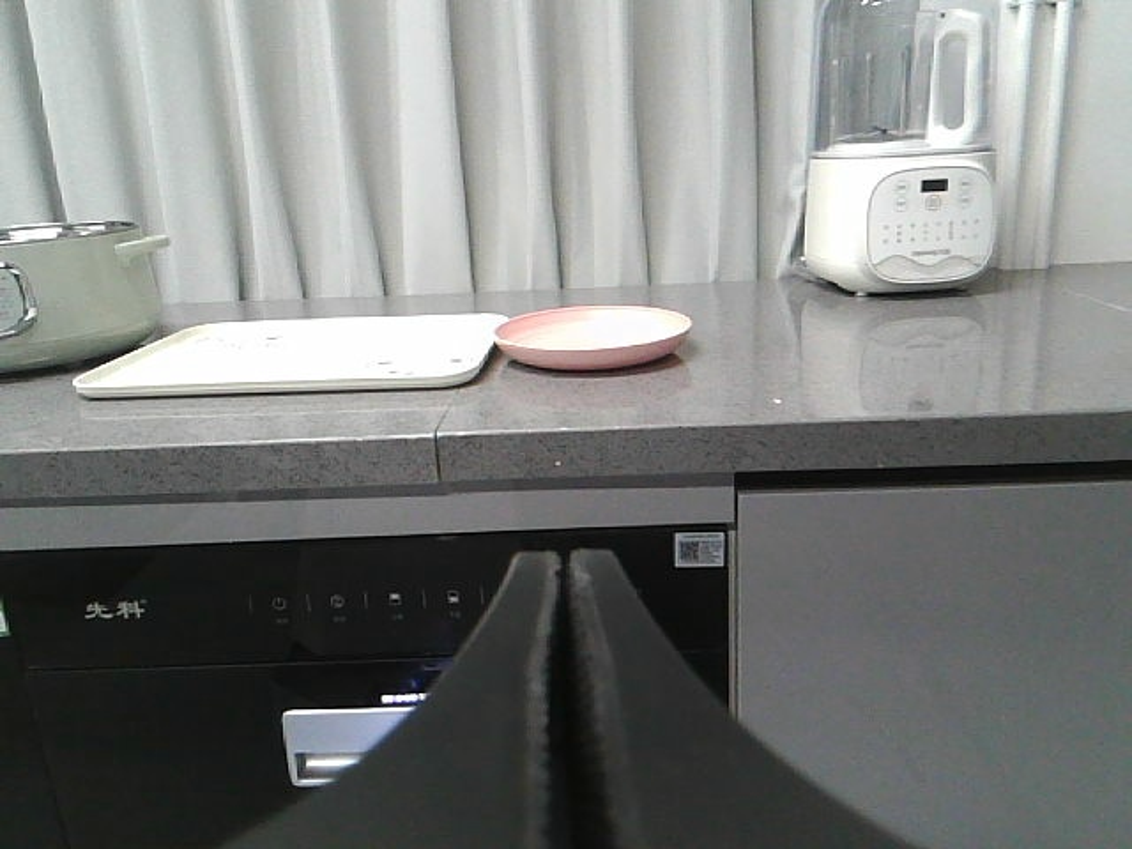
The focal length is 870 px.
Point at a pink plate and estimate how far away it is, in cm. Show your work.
Location: (549, 328)
Endpoints: (496, 338), (683, 338)
Span in the image = 683 - 496 = 187 px
Actual span: about 19.4 cm
Depth = focal length * actual span / span in the image = 870 * 19.4 / 187 = 90.3 cm
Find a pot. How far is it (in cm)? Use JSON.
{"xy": [80, 299], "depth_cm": 89.8}
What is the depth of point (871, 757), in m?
0.75
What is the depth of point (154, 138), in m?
1.23
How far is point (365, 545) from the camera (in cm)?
70.8
